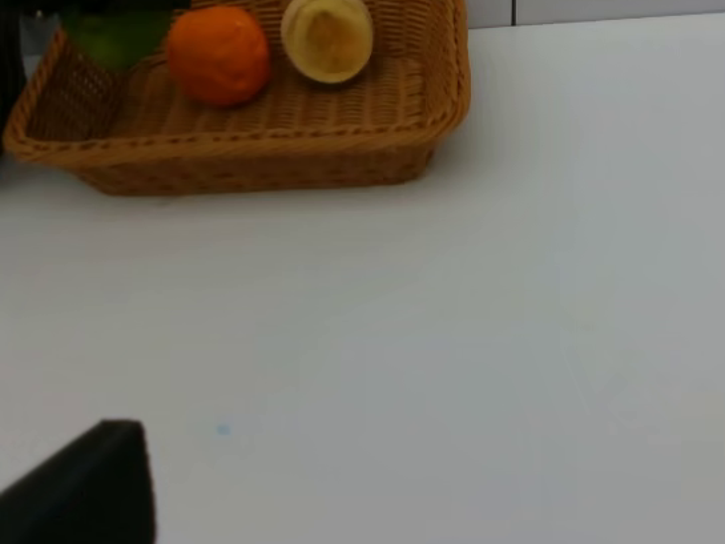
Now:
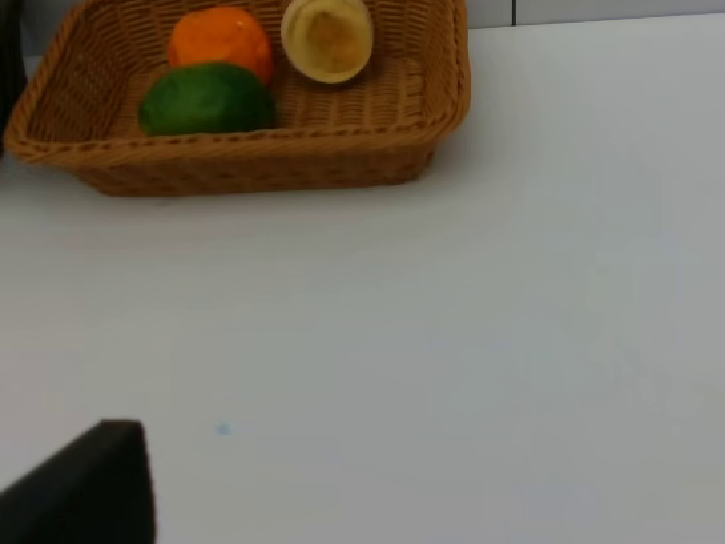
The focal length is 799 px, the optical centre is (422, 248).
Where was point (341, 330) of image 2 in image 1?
[340, 330]
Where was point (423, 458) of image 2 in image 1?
[422, 458]
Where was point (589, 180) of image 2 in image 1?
[589, 180]
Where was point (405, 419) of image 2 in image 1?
[404, 419]
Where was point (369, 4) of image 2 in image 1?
[368, 4]
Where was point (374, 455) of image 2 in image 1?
[373, 455]
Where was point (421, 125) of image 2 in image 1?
[420, 125]
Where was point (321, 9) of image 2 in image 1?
[321, 10]
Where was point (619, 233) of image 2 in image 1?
[618, 233]
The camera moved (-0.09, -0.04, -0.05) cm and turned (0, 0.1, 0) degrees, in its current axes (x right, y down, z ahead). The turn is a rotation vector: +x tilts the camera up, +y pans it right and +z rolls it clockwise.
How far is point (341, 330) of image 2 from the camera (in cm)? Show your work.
In image 1: (340, 330)
Lens distortion: small
Corrected for the turn = (340, 330) rotated by (0, -0.1, 0) degrees = (339, 330)
Parallax in x = 339 - 341 = -2 px, too small to triangulate
Depth by eye ≈ 45.5 cm
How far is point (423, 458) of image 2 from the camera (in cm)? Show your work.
In image 1: (422, 458)
Lens distortion: small
Corrected for the turn = (422, 458) rotated by (0, -0.1, 0) degrees = (421, 458)
Parallax in x = 421 - 423 = -2 px, too small to triangulate
Depth by eye ≈ 39.4 cm
